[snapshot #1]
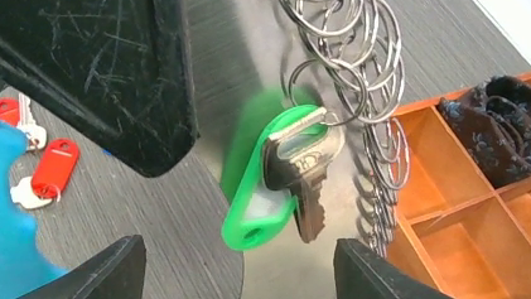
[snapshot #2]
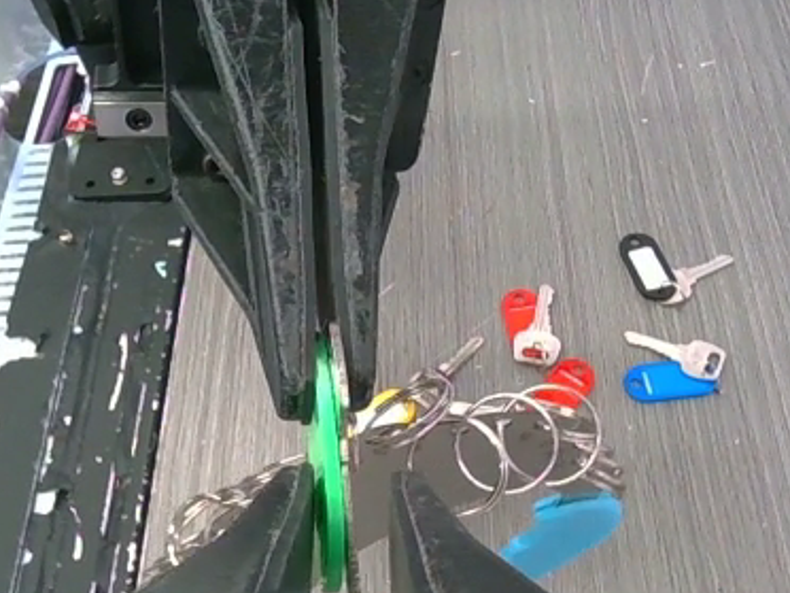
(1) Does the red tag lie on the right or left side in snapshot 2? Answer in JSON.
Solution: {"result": "right"}
